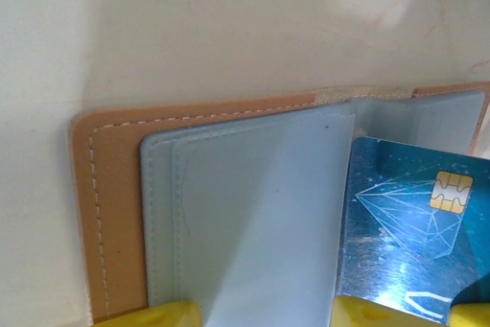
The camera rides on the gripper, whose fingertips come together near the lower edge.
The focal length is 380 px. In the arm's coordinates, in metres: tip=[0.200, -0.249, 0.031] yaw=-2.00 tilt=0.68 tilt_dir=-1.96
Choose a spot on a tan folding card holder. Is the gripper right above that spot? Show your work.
Tan folding card holder: pixel (108, 134)
Going straight down, the gripper lands at: (237, 295)
Offset right in the picture ≈ -0.025 m
Offset up in the picture ≈ 0.049 m
Picture right, in the arm's axes = (cos(yaw), sin(yaw)) = (cos(-2.00), sin(-2.00)) = (-0.416, -0.909)
Picture up, in the arm's axes = (-sin(yaw), cos(yaw)) = (0.909, -0.416)
Move = offset right × picture right + offset up × picture up = -0.025 × (-0.416, -0.909) + 0.049 × (0.909, -0.416) = (0.055, 0.002) m
New position = tip + move = (0.200, -0.249) + (0.055, 0.002) = (0.255, -0.247) m
Distance to move = √(0.055² + 0.002²) = 0.055 m
Lined up (within 0.02 m)? 0.055 ≥ 0.02, so no
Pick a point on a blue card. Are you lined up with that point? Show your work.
Blue card: pixel (447, 228)
Going straight down, the gripper lands at: (237, 295)
Offset right in the picture ≈ 0.052 m
Offset up in the picture ≈ 0.013 m
Picture right, in the arm's axes = (cos(yaw), sin(yaw)) = (cos(-2.00), sin(-2.00)) = (-0.416, -0.909)
Picture up, in the arm's axes = (-sin(yaw), cos(yaw)) = (0.909, -0.416)
Move = offset right × picture right + offset up × picture up = 0.052 × (-0.416, -0.909) + 0.013 × (0.909, -0.416) = (-0.010, -0.053) m
New position = tip + move = (0.200, -0.249) + (-0.010, -0.053) = (0.190, -0.302) m
Distance to move = √((-0.010)² + (-0.053)²) = 0.054 m
Lined up (within 0.02 m)? 0.054 ≥ 0.02, so no
